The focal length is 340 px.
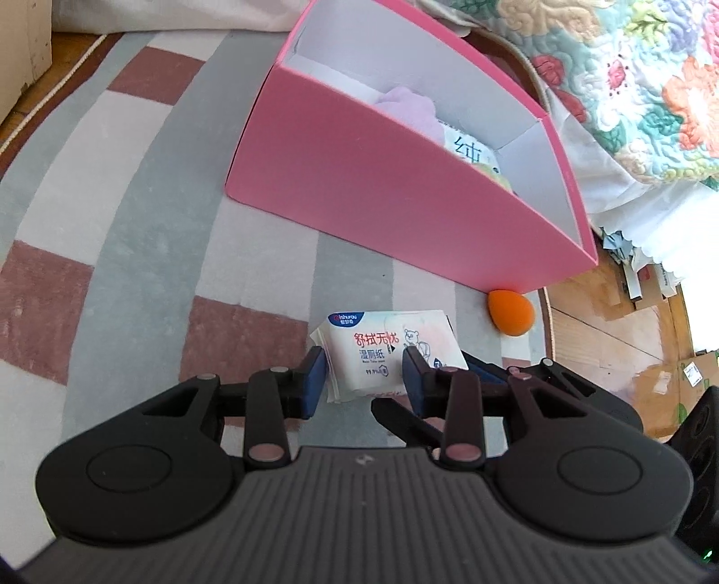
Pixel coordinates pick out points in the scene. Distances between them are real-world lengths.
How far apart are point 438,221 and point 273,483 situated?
7.24 inches

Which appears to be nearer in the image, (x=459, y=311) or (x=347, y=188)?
(x=347, y=188)

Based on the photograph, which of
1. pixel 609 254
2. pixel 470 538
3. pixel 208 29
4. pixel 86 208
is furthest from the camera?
pixel 609 254

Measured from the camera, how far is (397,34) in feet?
0.846

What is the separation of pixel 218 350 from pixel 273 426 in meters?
0.117

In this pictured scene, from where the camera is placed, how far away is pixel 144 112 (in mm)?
185

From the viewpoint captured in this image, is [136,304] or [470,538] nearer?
[470,538]

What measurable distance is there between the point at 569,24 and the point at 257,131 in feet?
1.080

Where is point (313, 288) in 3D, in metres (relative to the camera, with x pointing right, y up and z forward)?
(-0.031, -0.008, 0.214)

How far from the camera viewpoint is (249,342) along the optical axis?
0.180 m

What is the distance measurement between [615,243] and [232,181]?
29.25 inches

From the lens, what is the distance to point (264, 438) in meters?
0.063

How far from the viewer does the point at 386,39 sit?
0.265 metres

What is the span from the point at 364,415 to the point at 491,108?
1.109 feet

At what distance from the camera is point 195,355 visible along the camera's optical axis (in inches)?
6.32

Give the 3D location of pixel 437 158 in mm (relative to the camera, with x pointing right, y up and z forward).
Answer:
(38, 59, 157)

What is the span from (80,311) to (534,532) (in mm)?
203

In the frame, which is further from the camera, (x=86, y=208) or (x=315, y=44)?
(x=315, y=44)

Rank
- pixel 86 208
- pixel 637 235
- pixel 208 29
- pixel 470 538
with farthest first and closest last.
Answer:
pixel 637 235, pixel 208 29, pixel 86 208, pixel 470 538

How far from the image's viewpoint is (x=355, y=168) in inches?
6.70

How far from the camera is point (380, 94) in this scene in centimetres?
32.5

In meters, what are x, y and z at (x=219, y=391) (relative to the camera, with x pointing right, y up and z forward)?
(-0.041, -0.034, 0.087)

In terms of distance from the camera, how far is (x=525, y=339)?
12.80 inches
